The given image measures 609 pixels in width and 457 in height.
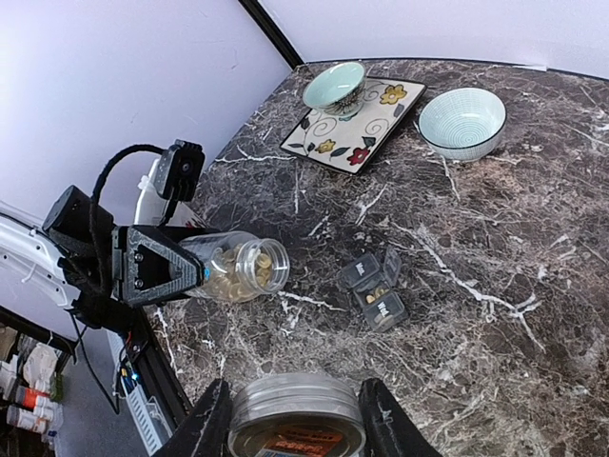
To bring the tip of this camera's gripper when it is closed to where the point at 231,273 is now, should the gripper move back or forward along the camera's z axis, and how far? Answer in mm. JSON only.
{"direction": "forward", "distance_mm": 121}

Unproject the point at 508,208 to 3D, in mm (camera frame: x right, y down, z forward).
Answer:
(235, -23, 307)

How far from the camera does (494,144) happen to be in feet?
1.024

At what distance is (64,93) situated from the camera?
21.31 inches

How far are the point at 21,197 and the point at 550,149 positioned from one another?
3.109 feet

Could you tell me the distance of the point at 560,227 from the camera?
0.259 meters

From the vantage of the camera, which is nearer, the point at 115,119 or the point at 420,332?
the point at 420,332

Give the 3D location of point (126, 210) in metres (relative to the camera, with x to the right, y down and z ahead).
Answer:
(-0.408, -0.044, 0.712)

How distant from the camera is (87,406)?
0.544 meters

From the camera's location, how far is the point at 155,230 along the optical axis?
0.245 metres

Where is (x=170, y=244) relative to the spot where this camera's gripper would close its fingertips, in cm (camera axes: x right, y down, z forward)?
(-9.4, -4.1, 13.9)

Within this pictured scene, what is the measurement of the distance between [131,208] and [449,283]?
0.698m

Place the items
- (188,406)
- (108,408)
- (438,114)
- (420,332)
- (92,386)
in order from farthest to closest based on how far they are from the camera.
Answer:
(92,386) → (108,408) → (188,406) → (438,114) → (420,332)

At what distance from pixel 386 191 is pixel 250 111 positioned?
553 millimetres

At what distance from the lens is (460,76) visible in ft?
1.483

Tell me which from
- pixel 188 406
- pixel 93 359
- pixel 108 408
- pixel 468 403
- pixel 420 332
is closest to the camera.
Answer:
pixel 468 403

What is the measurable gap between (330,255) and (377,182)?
0.399 feet

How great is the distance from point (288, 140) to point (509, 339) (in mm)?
484

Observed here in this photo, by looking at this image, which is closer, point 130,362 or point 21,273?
point 21,273

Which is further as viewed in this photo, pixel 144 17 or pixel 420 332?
pixel 144 17

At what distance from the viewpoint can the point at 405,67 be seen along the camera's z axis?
0.545 metres

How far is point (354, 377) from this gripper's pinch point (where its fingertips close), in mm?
249

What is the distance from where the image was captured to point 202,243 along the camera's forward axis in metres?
0.239

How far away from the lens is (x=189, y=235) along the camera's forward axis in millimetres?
287

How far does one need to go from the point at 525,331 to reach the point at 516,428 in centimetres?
8.9

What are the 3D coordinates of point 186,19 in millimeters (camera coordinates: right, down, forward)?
(-263, -508, 649)

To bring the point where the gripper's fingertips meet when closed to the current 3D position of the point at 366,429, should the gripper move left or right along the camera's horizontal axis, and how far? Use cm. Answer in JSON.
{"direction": "right", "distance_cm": 1.9}
